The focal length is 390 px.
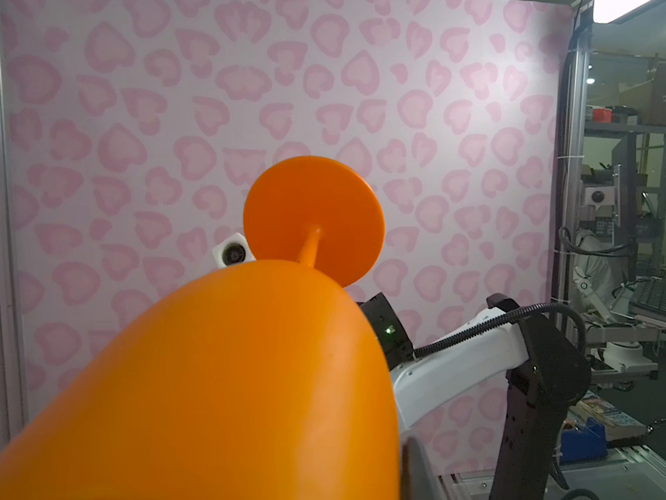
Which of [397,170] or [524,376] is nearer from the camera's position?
[524,376]

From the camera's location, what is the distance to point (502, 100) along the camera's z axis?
731 mm

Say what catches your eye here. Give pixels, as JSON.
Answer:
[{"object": "bowl", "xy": [215, 420]}]

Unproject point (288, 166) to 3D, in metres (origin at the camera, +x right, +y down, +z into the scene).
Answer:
(-0.016, -0.031, 0.156)

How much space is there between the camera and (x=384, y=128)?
2.435ft

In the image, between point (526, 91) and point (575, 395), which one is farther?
point (526, 91)

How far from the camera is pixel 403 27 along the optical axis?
71.5 cm

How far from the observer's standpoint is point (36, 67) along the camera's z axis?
70.5cm

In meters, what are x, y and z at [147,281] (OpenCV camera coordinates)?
(-0.323, 0.050, 0.764)

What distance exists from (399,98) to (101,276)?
614 millimetres

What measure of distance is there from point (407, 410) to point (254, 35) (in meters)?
0.634

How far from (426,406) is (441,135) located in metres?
0.509

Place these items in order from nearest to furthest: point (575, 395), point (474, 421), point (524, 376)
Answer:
1. point (575, 395)
2. point (524, 376)
3. point (474, 421)

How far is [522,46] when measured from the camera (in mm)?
715

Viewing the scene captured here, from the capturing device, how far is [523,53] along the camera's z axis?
0.716 meters

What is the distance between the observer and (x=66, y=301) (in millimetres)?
760

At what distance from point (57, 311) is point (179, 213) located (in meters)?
0.255

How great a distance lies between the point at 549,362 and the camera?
396 mm
